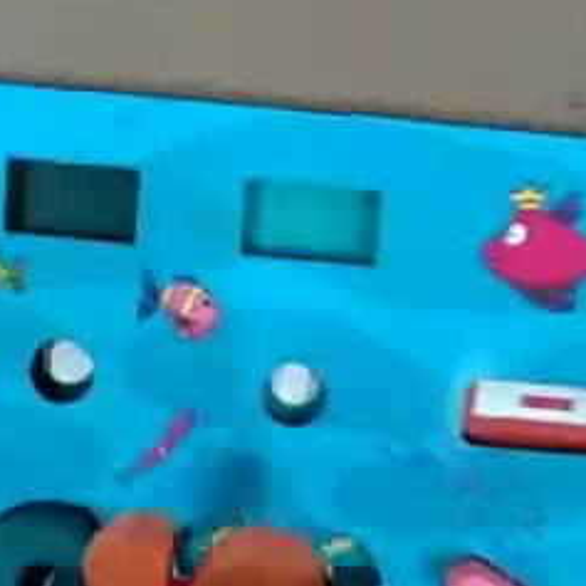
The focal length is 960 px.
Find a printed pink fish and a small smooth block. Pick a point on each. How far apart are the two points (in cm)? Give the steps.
Printed pink fish: pixel (537, 255), depth ≈ 18.1 cm
Small smooth block: pixel (522, 416), depth ≈ 18.5 cm
Offset across the image ≈ 3.1 cm
Depth offset = 18.5 - 18.1 = 0.4 cm
Straight-line distance = √(offset across the image² + depth offset²) = √(3.1² + 0.4²) = 3.1 cm
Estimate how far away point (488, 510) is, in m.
0.188
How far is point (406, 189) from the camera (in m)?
0.180
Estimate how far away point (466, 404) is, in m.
0.185
